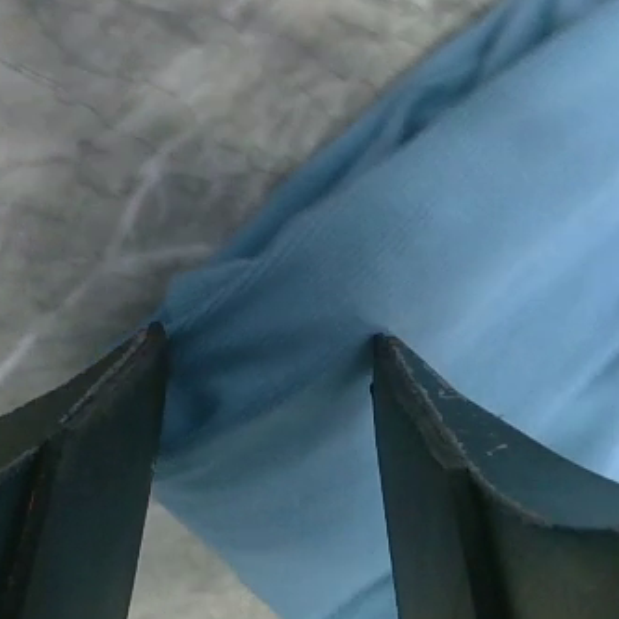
gripper to the blue cloth at pixel 512,218: go left or go right? Format: JSON Answer: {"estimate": "right"}
How far forward until the jaws are level with the blue cloth at pixel 512,218 (centimeters)? Round it. Format: JSON Answer: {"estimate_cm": 4}
